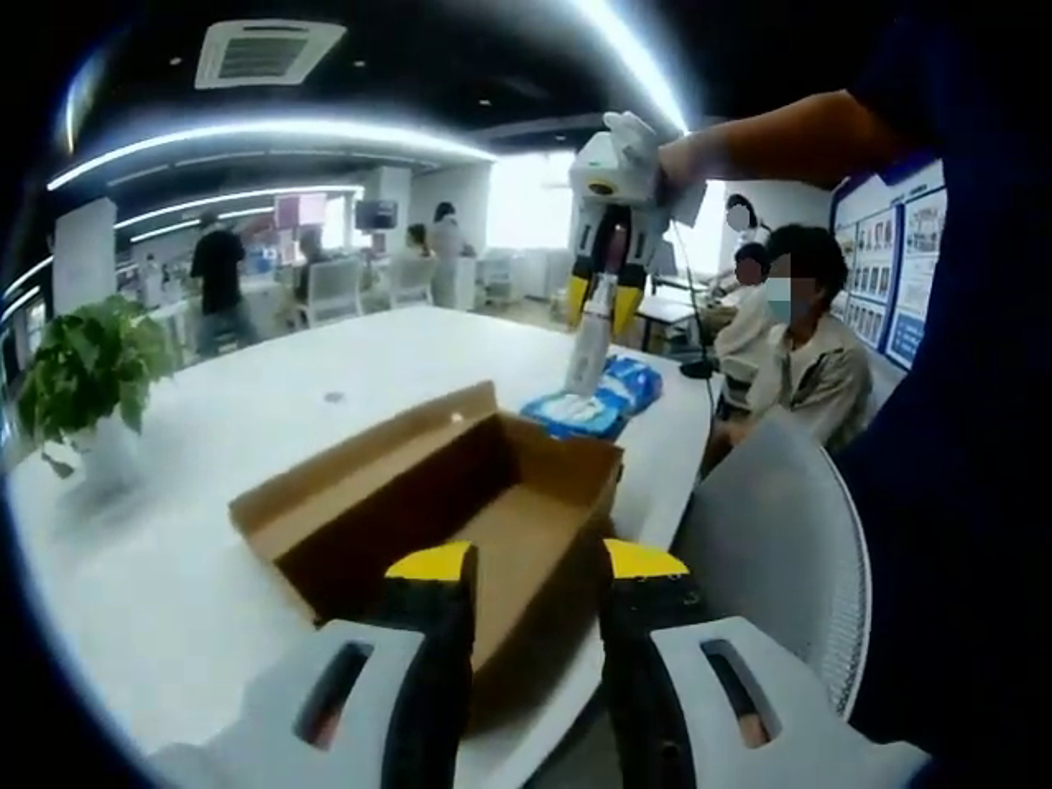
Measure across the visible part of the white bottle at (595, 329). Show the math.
True size: about 12.1 cm
Endpoints: (579, 395), (609, 274)
Size in pixels = sqrt((609 - 579)^2 + (395 - 274)^2) = 125 px
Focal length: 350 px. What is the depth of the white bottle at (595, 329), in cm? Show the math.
Distance = focal length * true size / size in pixels = 350 * 12.1 / 125 = 33.9 cm
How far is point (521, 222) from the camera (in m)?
5.121
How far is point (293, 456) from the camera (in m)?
0.405
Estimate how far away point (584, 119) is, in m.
3.449
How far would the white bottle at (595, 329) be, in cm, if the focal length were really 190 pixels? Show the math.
Distance = focal length * true size / size in pixels = 190 * 12.1 / 125 = 18.4 cm
